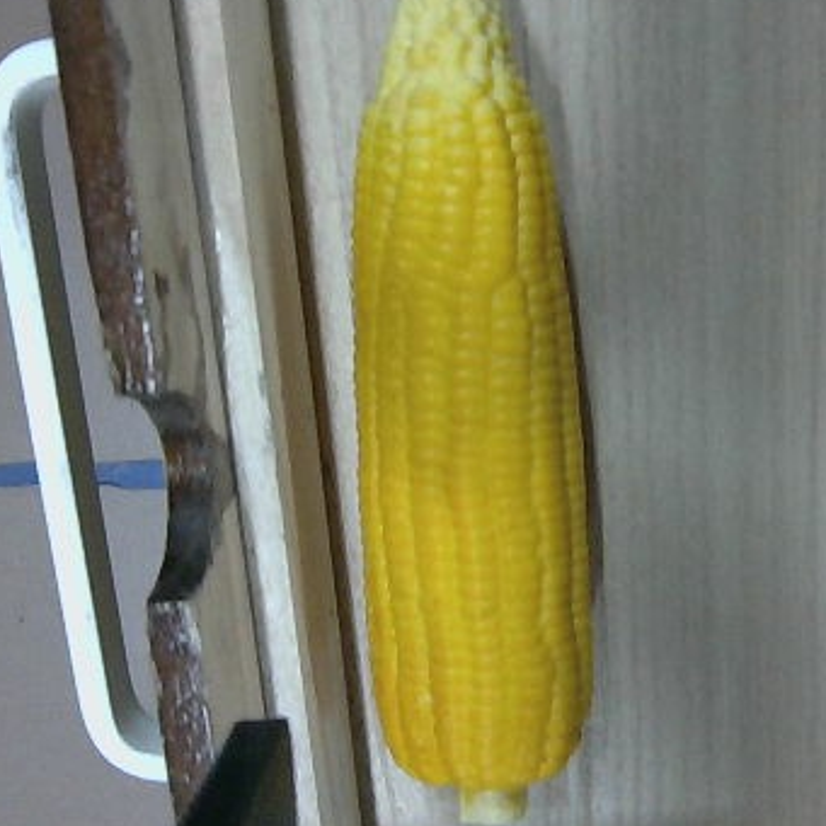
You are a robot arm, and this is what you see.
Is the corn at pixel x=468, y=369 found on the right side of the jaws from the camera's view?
No.

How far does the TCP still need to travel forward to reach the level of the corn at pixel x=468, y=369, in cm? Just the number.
5.4

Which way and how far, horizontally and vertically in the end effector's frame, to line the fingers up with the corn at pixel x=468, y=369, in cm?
2.6 left, 4.5 up

